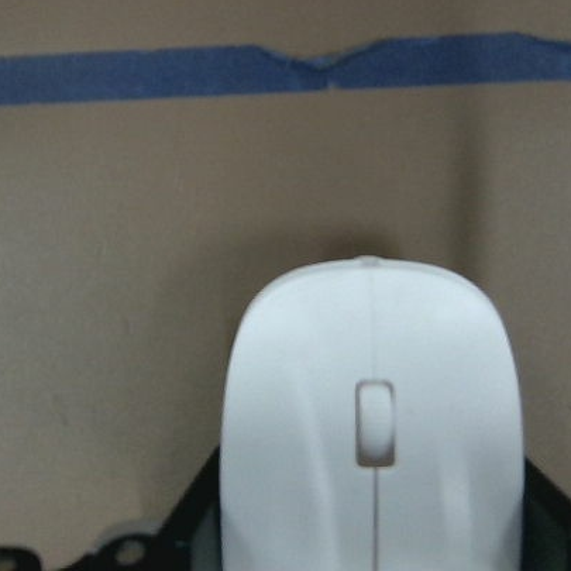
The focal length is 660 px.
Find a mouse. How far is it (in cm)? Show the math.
Pixel: (372, 454)
Edges: (223, 413), (520, 413)
Size in pixels = 520 - 223 = 297 px
True size ≈ 5.7 cm
Distance = focal length · true size / size in pixels = 660 · 5.7 / 297 = 12.7 cm
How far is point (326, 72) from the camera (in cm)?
13.9
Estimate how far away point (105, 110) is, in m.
0.14
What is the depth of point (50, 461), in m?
0.16
